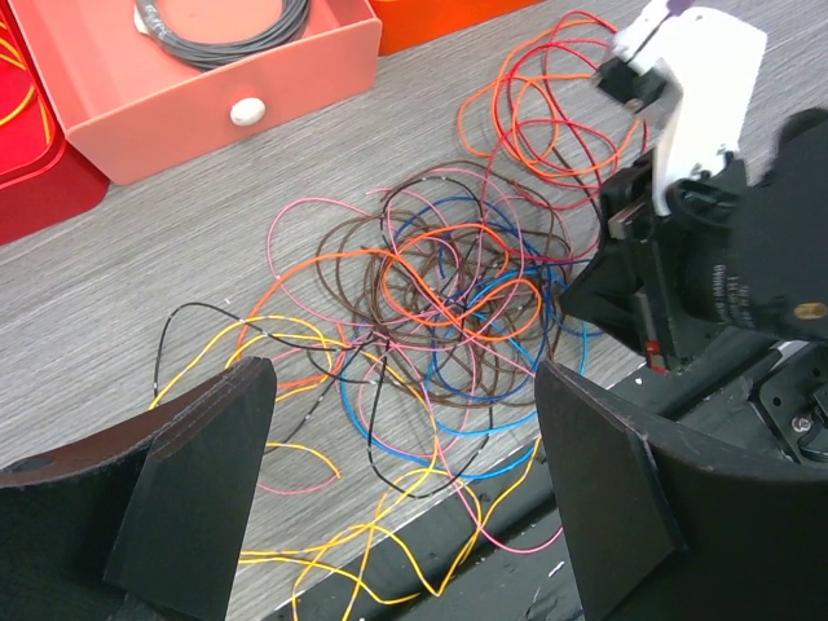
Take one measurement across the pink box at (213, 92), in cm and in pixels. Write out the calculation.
Actual size ≈ 18.0 cm
Edges: (48, 92), (359, 92)
Size in the image = 359 − 48 = 311 px
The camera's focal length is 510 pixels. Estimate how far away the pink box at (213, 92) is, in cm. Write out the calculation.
Depth = focal length × actual size / size in the image = 510 × 18.0 / 311 = 29.5 cm
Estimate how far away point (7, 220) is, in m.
0.28
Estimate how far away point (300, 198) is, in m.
0.33
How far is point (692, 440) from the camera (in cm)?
8.7
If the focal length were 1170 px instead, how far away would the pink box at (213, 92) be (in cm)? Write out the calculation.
Depth = focal length × actual size / size in the image = 1170 × 18.0 / 311 = 67.7 cm
